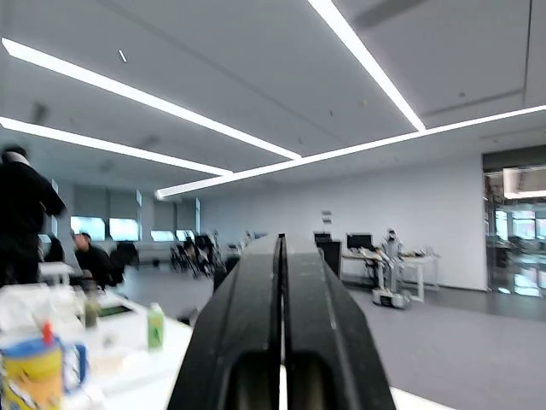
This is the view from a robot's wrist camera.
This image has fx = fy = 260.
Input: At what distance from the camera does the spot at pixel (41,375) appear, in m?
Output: It's roughly 0.426 m from the lens.
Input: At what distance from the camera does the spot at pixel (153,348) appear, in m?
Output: It's roughly 0.729 m from the lens.
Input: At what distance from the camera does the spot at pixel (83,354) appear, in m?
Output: It's roughly 0.514 m from the lens.
